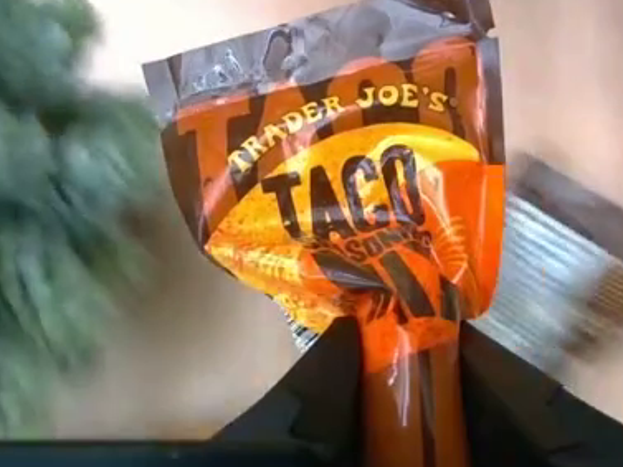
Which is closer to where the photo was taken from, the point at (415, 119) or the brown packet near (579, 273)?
the point at (415, 119)
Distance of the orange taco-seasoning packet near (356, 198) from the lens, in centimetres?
about 9.9cm
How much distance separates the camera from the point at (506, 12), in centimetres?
about 22.4cm
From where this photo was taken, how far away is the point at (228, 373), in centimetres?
about 20.3cm
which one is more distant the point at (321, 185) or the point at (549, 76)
the point at (549, 76)
